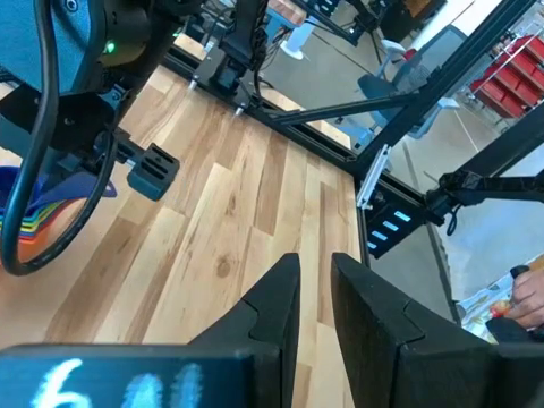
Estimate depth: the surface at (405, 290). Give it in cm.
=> 212
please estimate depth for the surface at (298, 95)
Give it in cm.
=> 295
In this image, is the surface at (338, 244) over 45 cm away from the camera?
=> Yes.
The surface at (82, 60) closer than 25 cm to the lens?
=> Yes.
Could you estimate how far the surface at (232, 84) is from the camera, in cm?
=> 76
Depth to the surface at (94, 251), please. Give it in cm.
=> 43
